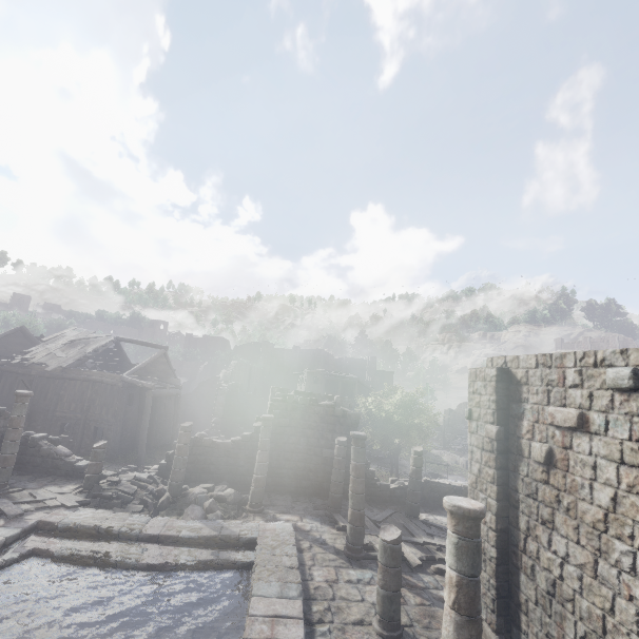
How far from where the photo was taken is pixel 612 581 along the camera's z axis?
18.6ft

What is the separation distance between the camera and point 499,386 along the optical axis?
870cm

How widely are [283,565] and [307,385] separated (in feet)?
114

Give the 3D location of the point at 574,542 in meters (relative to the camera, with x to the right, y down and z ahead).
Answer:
(4.85, 4.28, 6.43)

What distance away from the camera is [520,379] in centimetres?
840

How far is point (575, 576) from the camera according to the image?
6303 millimetres

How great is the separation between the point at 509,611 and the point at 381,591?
302 centimetres

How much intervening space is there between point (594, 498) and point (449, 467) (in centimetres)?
3762

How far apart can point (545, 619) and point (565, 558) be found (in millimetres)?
1498

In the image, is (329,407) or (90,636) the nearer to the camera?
(90,636)

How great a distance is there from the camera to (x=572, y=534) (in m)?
6.50

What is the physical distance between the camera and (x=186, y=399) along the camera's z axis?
40.2 m

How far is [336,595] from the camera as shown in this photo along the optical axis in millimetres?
9006

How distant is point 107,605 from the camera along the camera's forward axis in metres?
8.01

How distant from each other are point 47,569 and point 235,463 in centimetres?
843

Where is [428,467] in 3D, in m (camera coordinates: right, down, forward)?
(12.34, 16.97, 38.13)

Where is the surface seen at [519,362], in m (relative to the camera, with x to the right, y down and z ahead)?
(5.00, 1.11, 8.51)

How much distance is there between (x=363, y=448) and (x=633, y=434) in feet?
25.2

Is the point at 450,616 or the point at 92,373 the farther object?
the point at 92,373

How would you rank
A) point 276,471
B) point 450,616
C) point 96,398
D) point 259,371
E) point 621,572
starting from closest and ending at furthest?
point 450,616 < point 621,572 < point 276,471 < point 96,398 < point 259,371

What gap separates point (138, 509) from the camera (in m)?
13.0

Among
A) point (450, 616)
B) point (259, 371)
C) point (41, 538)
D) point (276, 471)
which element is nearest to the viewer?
point (450, 616)

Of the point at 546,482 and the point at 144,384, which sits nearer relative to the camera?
the point at 546,482
